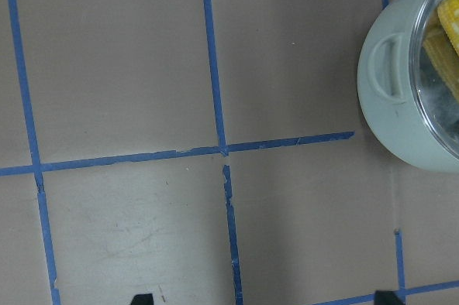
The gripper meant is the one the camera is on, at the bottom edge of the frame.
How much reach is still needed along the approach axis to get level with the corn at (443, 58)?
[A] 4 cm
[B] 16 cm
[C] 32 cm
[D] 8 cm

[C] 32 cm

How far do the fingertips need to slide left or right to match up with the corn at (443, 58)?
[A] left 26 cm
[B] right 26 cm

[B] right 26 cm

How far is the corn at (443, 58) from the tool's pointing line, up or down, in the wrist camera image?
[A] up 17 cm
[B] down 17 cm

[A] up 17 cm

